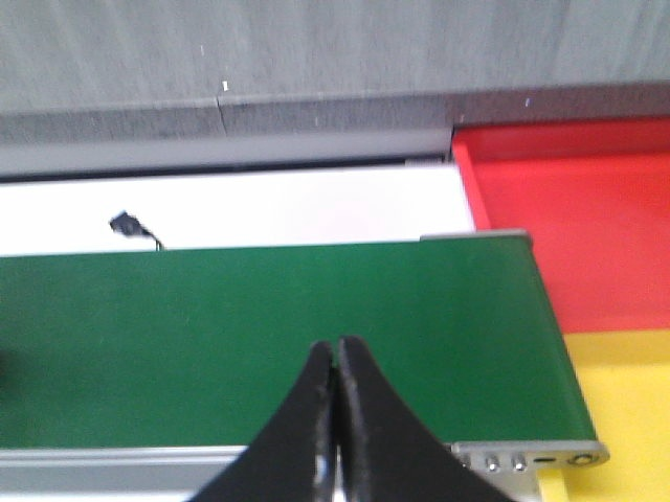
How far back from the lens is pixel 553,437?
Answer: 271 millimetres
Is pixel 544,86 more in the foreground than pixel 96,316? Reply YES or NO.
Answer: NO
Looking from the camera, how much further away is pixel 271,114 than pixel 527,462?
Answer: 209 millimetres
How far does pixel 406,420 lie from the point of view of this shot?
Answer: 79 millimetres
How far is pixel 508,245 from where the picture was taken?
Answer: 364 millimetres
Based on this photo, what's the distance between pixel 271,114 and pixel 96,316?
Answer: 241 millimetres
